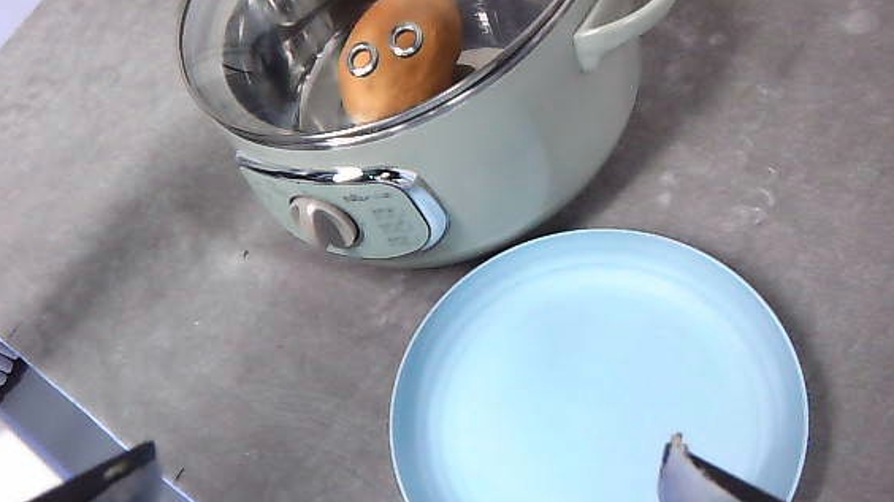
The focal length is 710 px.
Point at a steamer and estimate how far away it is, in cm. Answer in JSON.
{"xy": [511, 136], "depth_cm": 34.4}
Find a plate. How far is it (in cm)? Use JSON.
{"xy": [599, 420], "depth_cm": 36.5}
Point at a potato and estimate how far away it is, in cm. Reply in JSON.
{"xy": [393, 48], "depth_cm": 38.4}
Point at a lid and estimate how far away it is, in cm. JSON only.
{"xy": [260, 41], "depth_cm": 44.5}
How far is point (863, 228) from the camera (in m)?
0.364
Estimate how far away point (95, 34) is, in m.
0.712
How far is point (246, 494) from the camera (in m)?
0.426
